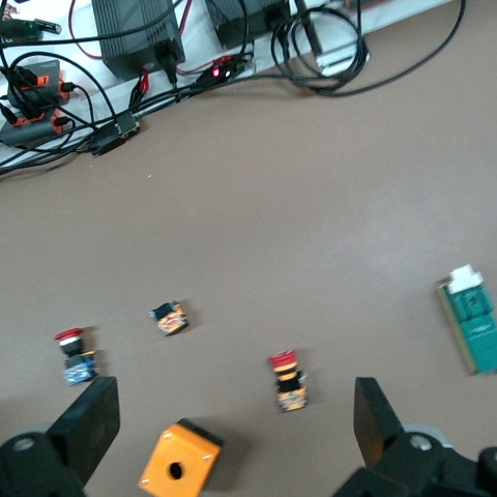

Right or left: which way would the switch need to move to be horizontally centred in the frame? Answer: left
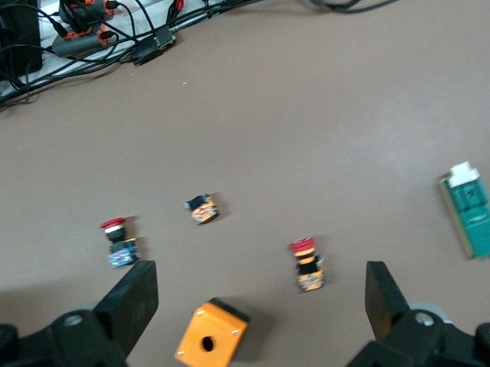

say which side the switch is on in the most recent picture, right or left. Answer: right
